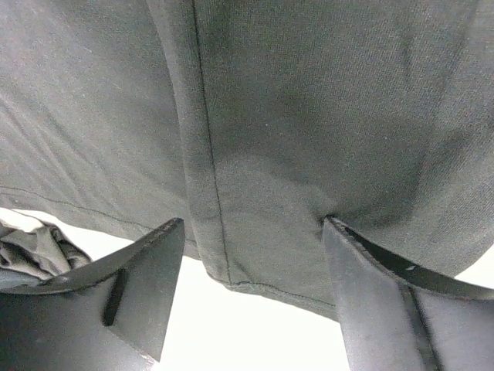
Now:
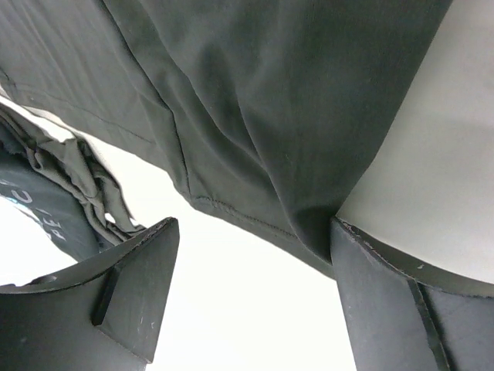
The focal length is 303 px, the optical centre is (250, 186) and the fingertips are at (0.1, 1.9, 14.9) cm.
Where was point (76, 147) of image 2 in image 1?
[48, 235]
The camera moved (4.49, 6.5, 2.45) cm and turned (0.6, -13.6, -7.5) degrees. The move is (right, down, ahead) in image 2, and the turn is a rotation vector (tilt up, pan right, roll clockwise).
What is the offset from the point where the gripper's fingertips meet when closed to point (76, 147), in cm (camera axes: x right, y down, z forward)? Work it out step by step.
Match in image 1: (48, 235)
Lens distortion: small
Corrected for the turn = (48, 235) rotated by (-0.6, 13.6, 7.5) degrees = (135, 213)
Shift in y = 213 - 147 = 66 px
Pixels from centre = 213 - 186 = 27 px
Depth = (focal length * move down - pixels from centre * move ahead) / shift = (303 * 6.5 - 27 * 2.45) / 66 = (1969.5 - 66.15) / 66 = 1903.35 / 66 = 28.8 cm
Right of the camera ~ -16.9 cm
Down from the camera ~ -3.7 cm
Offset = (right, down, depth) - fingertips = (-16.9, -3.7, 28.8) - (0.1, 1.9, 14.9) = (-17.0, -5.6, 13.9) cm
Between the fingers? no
